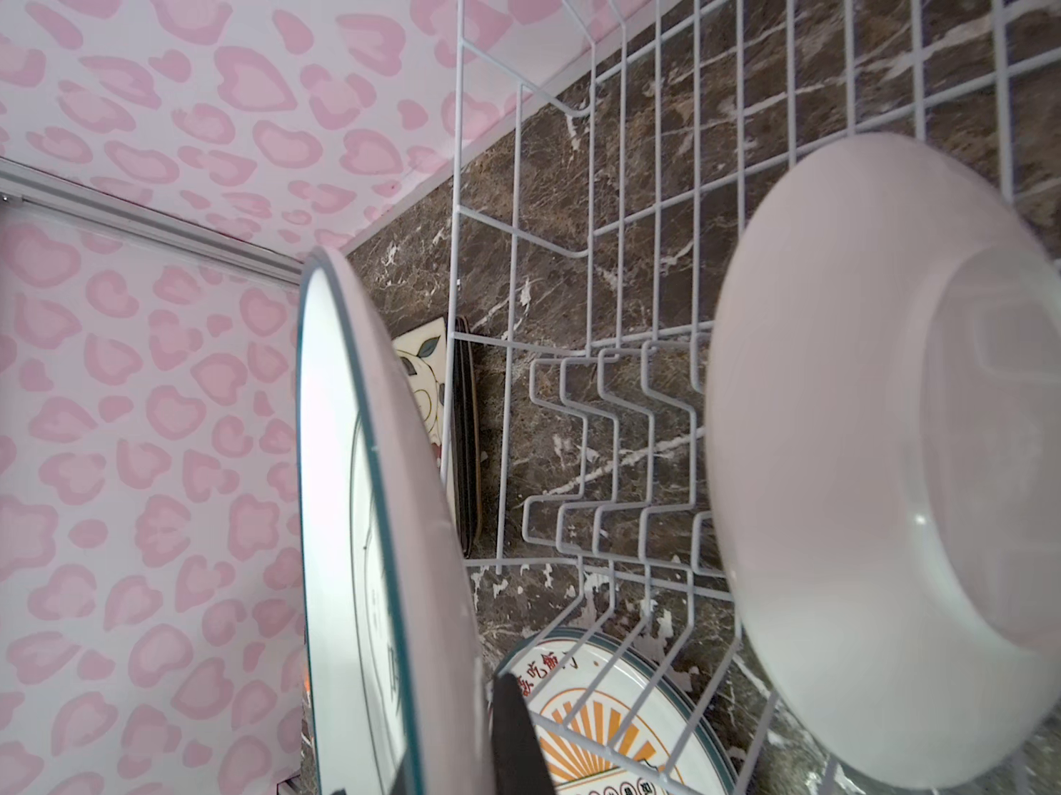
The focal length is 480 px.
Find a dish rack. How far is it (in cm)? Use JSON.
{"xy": [616, 524], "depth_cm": 34.4}
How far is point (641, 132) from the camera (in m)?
0.35
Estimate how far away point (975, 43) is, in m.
0.23
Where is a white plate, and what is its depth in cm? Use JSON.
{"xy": [916, 444], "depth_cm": 12.0}
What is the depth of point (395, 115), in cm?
49.0
